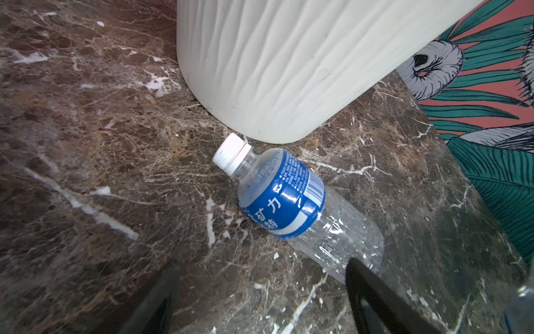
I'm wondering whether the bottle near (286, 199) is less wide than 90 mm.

yes

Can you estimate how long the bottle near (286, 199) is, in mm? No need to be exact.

about 157 mm

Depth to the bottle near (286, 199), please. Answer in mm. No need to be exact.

about 139 mm

